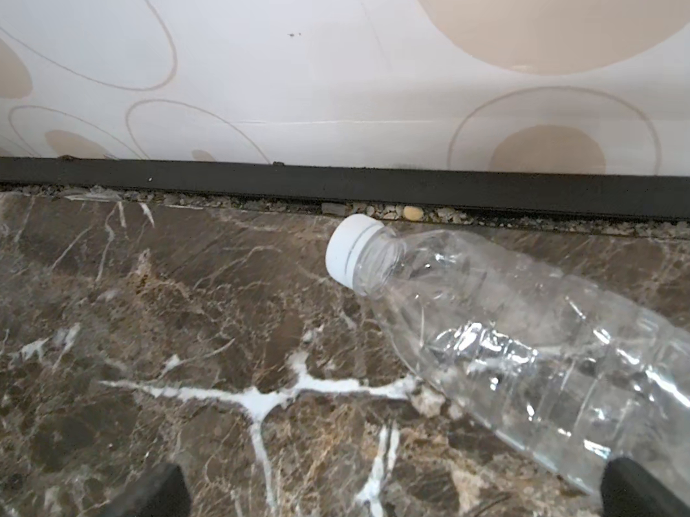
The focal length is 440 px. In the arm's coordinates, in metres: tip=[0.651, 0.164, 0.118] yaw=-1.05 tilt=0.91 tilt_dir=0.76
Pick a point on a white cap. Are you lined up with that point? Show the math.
White cap: at (352, 250)
Spot straight below the gripper: (456, 462)
Offset right in the picture ≈ -0.035 m
Offset up in the picture ≈ 0.079 m
Picture right, in the arm's axes = (cos(yaw), sin(yaw)) = (cos(-1.05), sin(-1.05)) = (0.498, -0.867)
Picture up, in the arm's axes = (-sin(yaw), cos(yaw)) = (0.867, 0.498)
Move = offset right × picture right + offset up × picture up = -0.035 × (0.498, -0.867) + 0.079 × (0.867, 0.498) = (0.051, 0.070) m
Target = tip + move = (0.651, 0.164) + (0.051, 0.070) = (0.702, 0.234) m
Length of the move = √(0.051² + 0.070²) = 0.087 m
Lined up (within 0.02 m)? 0.087 ≥ 0.02, so no
